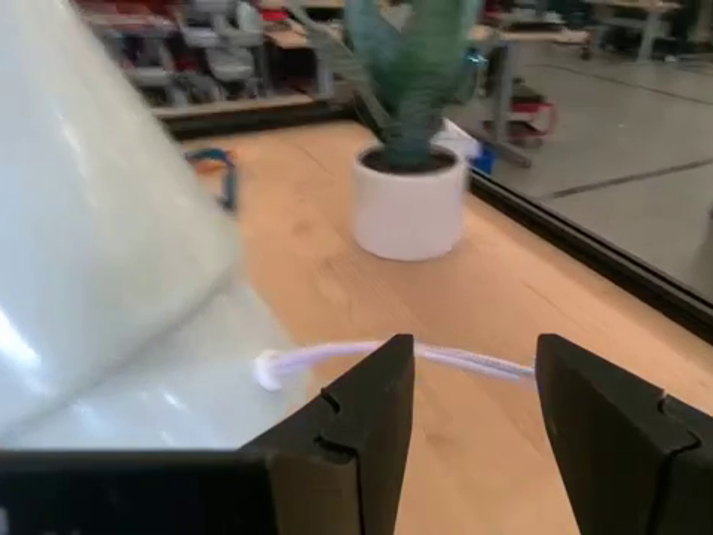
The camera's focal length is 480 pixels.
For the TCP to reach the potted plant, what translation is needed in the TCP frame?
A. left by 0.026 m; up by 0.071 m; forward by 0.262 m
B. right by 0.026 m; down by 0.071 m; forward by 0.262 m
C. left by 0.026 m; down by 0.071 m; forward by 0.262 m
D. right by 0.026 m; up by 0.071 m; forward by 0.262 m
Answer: A. left by 0.026 m; up by 0.071 m; forward by 0.262 m
